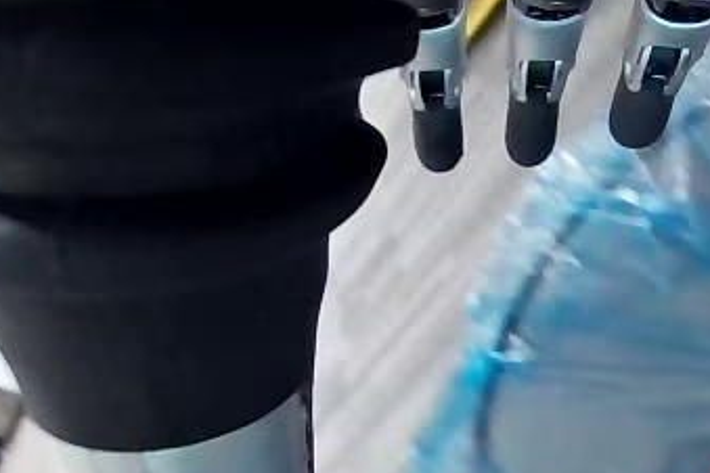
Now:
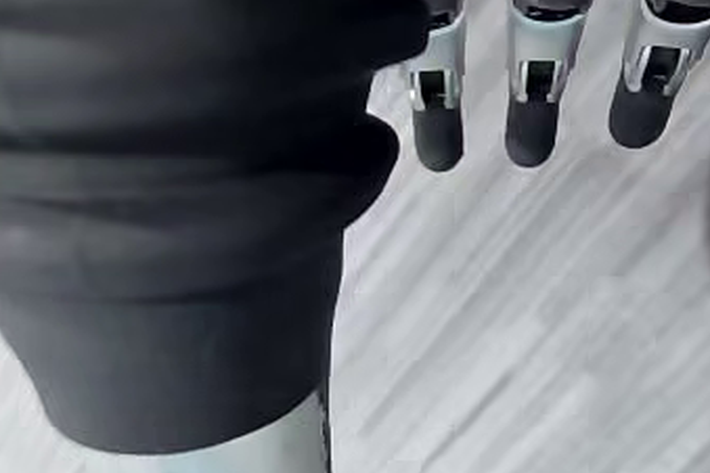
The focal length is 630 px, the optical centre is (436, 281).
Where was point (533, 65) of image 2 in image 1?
on the gripper
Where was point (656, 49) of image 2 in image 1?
on the gripper
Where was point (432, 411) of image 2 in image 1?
hidden
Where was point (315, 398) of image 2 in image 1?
on the gripper
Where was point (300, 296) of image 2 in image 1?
on the gripper
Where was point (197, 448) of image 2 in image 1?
on the gripper
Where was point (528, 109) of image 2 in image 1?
on the gripper
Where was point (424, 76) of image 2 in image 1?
on the gripper
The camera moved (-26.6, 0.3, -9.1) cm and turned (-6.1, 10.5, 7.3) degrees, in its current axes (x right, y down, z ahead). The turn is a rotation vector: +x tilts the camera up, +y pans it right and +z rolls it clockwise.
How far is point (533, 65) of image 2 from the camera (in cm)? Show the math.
Same point in image 1: it moves with the camera, so can't triangulate
Depth ≈ 16.0 cm
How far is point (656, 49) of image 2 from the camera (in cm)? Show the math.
Same point in image 1: it moves with the camera, so can't triangulate
Depth ≈ 13.3 cm
